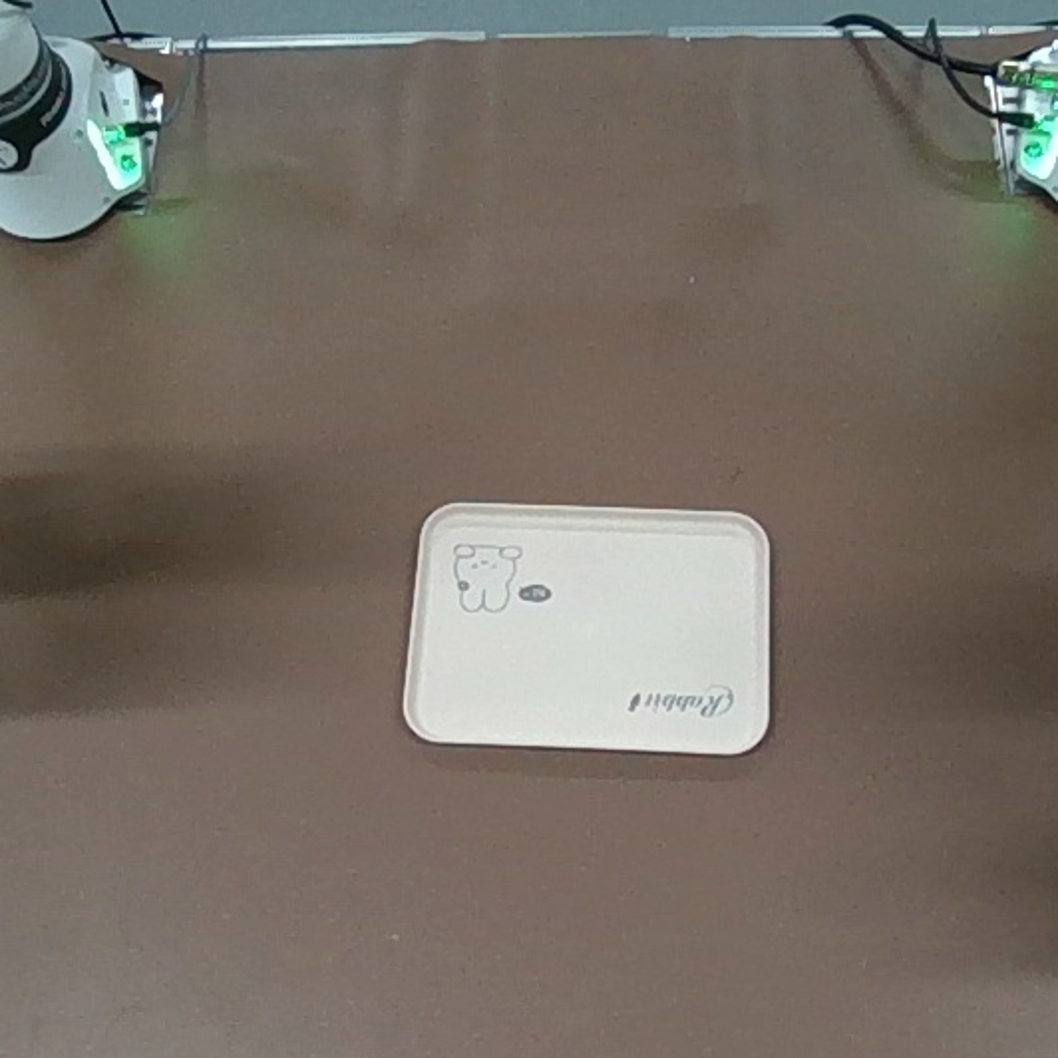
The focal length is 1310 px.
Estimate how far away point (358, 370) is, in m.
1.23
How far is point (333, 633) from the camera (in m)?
1.14
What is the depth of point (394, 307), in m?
1.25
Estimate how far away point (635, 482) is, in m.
1.18
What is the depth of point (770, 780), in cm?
107.9
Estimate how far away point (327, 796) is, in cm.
108.8
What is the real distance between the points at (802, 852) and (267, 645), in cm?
48.6
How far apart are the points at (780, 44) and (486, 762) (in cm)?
81.1
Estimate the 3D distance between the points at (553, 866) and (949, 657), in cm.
37.8
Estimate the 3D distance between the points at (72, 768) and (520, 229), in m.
0.65
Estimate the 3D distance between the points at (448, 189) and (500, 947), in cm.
73.0
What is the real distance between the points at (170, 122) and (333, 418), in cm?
38.7
